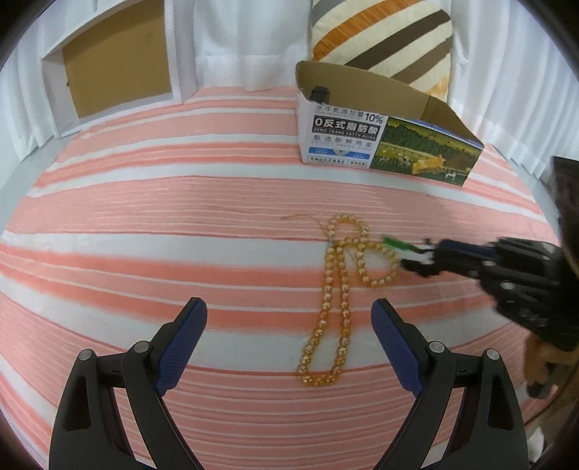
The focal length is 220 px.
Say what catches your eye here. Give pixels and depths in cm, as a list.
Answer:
- striped bed (145, 224): 18.6 cm

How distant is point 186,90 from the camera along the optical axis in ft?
1.225

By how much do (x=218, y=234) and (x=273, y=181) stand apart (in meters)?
0.086

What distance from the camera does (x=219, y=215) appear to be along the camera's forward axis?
0.199 meters

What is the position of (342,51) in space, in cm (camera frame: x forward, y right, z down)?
(33.5, 11.6, -39.5)

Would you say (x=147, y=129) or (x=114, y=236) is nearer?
(x=114, y=236)

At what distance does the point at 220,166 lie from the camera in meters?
0.244

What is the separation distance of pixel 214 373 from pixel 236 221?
0.128 meters

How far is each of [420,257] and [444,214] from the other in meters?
0.133

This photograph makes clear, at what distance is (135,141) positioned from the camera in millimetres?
282

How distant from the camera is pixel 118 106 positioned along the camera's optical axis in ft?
1.316

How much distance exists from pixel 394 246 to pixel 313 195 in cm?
9.5

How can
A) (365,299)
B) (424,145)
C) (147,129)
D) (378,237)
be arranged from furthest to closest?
(147,129) → (424,145) → (378,237) → (365,299)

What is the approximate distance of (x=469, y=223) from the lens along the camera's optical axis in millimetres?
228

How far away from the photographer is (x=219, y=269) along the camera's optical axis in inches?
6.56

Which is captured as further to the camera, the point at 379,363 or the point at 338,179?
the point at 338,179

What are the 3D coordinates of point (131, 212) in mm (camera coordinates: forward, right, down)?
(194, -165, -28)

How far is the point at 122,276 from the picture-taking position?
152 millimetres
